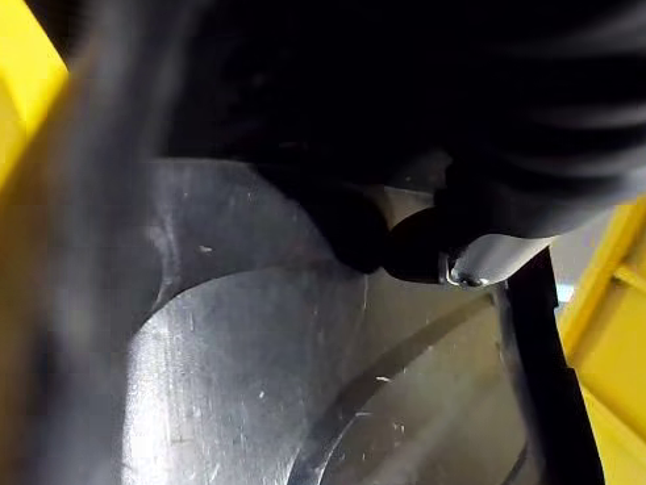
pixel 629,154 camera depth - 51 mm
pixel 238,381 depth (from camera) - 78 mm
pixel 124,155 depth (from camera) - 72 mm
farther of pixel 512,260 and pixel 390,313 - pixel 390,313
